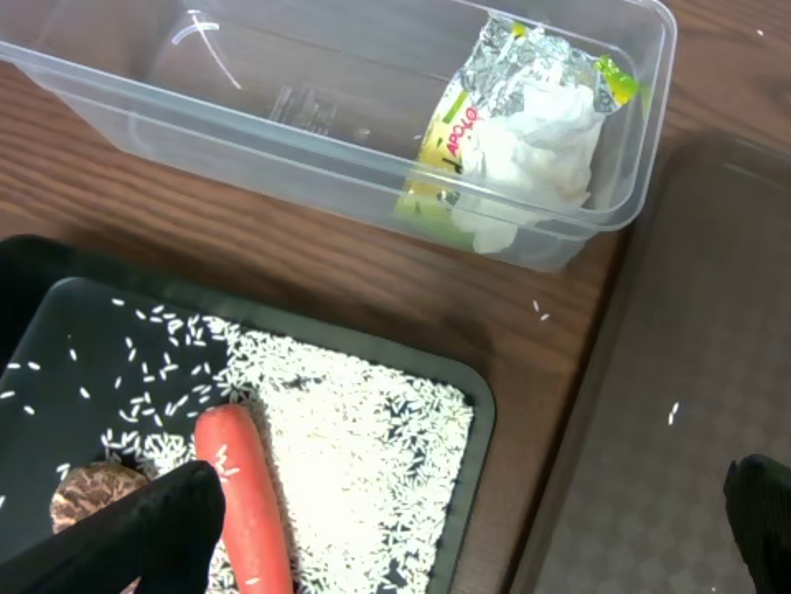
### Which direction, left or right, aligns the end effector with the black tray near [32, 311]?
Left

### The gripper needs to line up with the carrot; what side-to-side move does that take?
11.8cm to the left

### Along the gripper's pointing direction, how far is the fingertip plane from the carrot?
About 12.7cm

